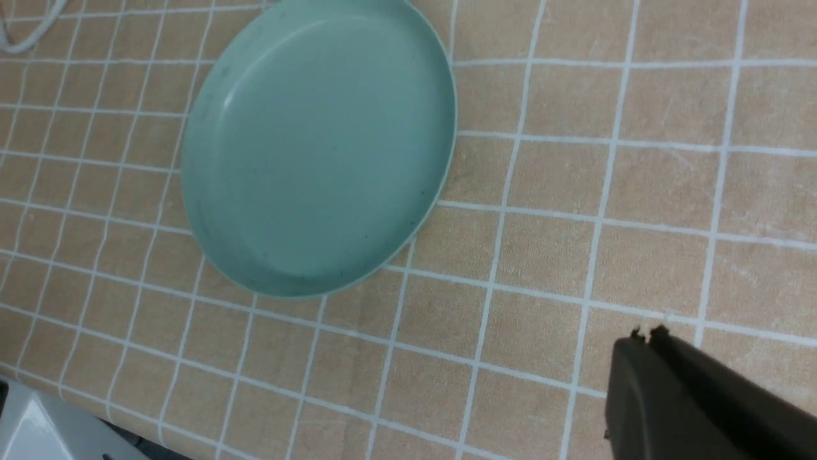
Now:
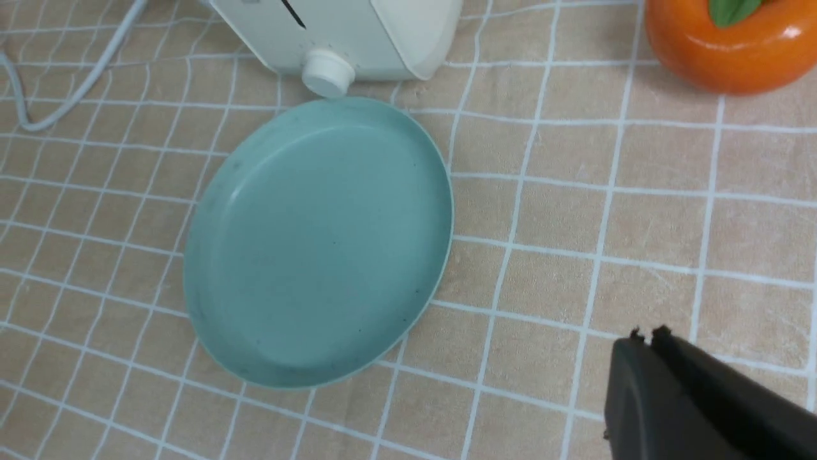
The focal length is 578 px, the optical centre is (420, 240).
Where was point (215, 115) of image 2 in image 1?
[200, 19]
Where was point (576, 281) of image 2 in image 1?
[590, 169]
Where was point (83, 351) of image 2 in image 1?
[93, 275]
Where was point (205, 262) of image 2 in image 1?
[203, 176]
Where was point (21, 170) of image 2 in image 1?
[8, 96]
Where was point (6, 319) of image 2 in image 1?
[15, 249]
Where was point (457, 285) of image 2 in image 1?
[465, 184]
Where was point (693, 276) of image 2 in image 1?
[716, 154]
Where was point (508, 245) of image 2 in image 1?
[517, 137]
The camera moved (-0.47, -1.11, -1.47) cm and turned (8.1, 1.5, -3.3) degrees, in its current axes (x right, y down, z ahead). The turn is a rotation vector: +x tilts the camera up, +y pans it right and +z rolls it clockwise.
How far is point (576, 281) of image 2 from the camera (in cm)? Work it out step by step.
Same point in image 1: (590, 169)
Lens distortion: small
Without the rotation = (590, 169) rotated by (-8.1, -1.5, 3.3) degrees = (574, 261)
Parallax in y = 261 - 281 = -20 px
Pixels from centre = 261 - 240 = 21 px
Depth = (focal length * move down - pixels from centre * move ahead) / parallax = (578 * (-1.11) - 21 * (-1.47)) / (-20) = (-641.58 - (-30.87)) / (-20) = -610.71 / (-20) = 30.5 cm
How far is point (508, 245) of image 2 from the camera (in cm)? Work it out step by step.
Same point in image 1: (517, 137)
Lens distortion: small
Without the rotation = (517, 137) rotated by (-8.1, -1.5, 3.3) degrees = (504, 225)
Parallax in y = 225 - 245 = -20 px
Pixels from centre = 225 - 240 = -15 px
Depth = (focal length * move down - pixels from centre * move ahead) / parallax = (578 * (-1.11) - (-15) * (-1.47)) / (-20) = (-641.58 - 22.05) / (-20) = -663.63 / (-20) = 33.2 cm
